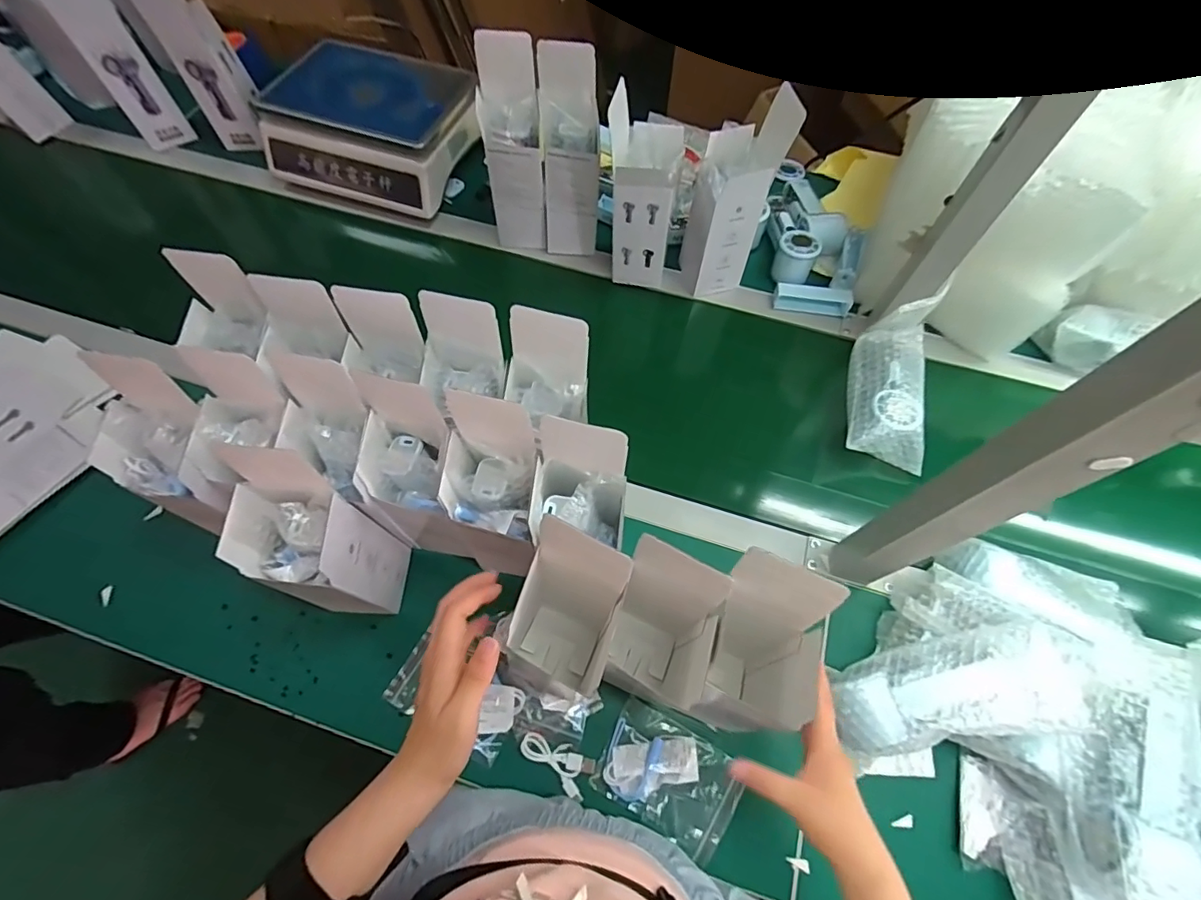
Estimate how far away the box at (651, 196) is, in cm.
67.5
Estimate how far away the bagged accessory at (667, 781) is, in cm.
48.6
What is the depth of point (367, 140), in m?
0.750
